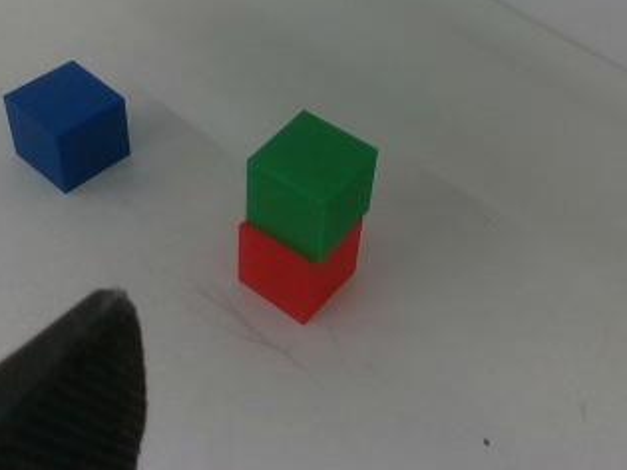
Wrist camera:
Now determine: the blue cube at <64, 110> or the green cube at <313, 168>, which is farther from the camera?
The blue cube
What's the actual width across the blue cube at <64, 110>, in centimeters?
8 cm
